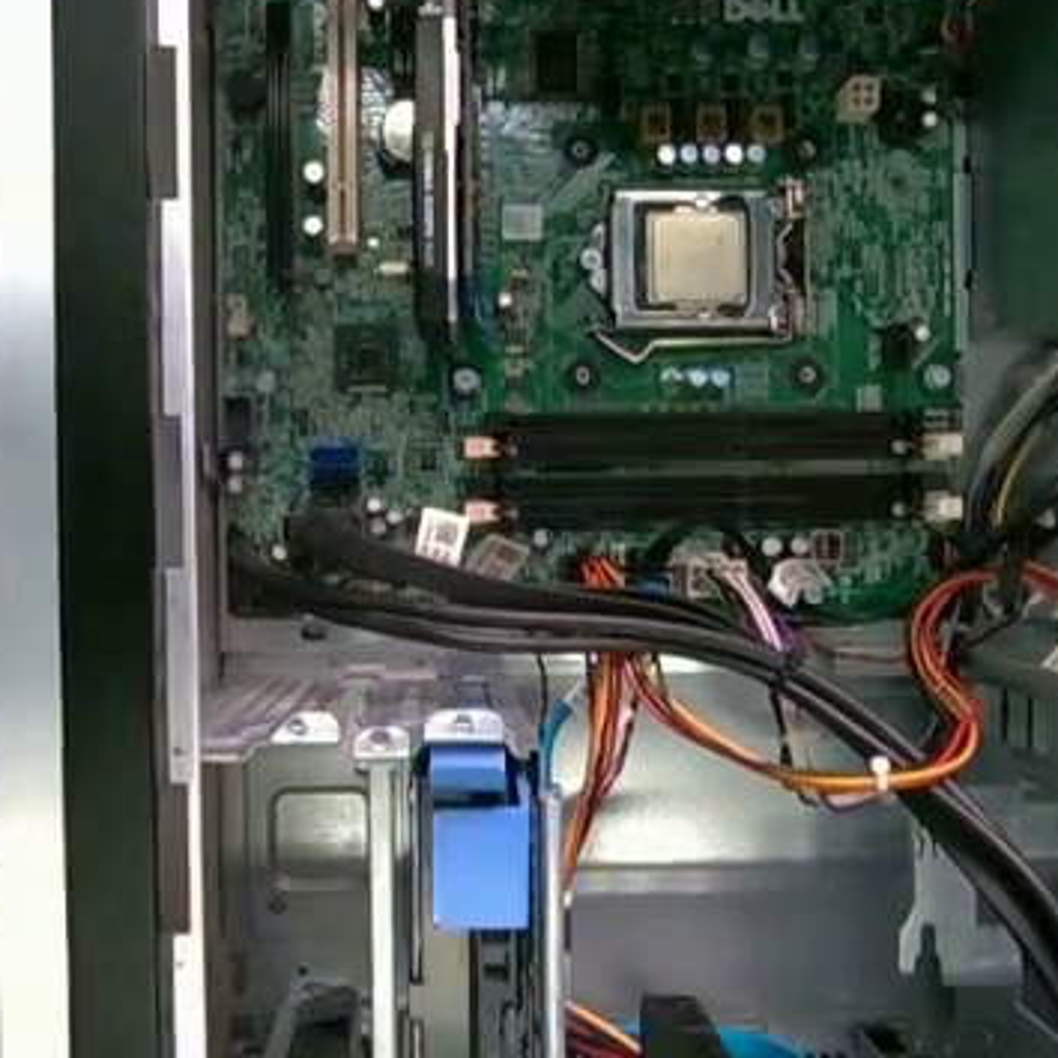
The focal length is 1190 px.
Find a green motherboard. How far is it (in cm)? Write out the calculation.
Location: (736, 55)
Opposite edges: (220, 225), (952, 263)
Span in pixels = √((952 − 220)² + (263 − 225)²) = 733 px
True span ≈ 24.3 cm
Depth = focal length × true span / span in pixels = 1190 × 24.3 / 733 = 39.5 cm
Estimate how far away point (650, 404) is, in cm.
39.0
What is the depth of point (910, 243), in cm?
39.0
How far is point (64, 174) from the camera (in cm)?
23.5
